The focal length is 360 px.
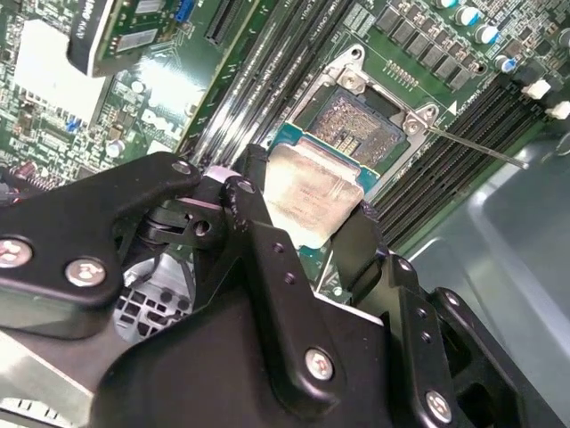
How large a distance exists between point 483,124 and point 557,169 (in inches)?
1.82

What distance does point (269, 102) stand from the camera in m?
0.20

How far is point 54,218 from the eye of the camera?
0.07m

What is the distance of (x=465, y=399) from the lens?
0.09 meters

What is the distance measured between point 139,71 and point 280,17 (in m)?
0.09

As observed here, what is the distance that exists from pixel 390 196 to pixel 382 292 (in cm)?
13.9

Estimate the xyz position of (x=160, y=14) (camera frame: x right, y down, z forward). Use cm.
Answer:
(-5.4, -8.8, 15.5)

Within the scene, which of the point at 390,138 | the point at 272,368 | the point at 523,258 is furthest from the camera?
the point at 390,138

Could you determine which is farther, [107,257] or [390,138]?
[390,138]

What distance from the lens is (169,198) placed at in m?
0.10

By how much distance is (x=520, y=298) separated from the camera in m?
0.17

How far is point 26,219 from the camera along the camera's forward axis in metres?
0.06

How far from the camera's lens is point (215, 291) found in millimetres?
93

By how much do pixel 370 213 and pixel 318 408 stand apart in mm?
97

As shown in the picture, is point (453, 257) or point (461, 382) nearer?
point (461, 382)

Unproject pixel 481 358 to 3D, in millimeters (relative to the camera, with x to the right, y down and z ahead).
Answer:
(53, 39, 94)

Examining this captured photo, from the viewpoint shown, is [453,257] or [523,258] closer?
[523,258]

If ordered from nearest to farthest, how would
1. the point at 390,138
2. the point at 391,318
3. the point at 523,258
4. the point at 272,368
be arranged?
the point at 272,368
the point at 391,318
the point at 523,258
the point at 390,138

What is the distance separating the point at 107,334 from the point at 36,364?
1.1 centimetres

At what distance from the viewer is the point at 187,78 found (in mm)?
200

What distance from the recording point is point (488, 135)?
0.21 metres

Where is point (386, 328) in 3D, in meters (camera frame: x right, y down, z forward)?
(0.027, 0.030, 0.091)

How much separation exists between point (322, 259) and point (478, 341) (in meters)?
0.17
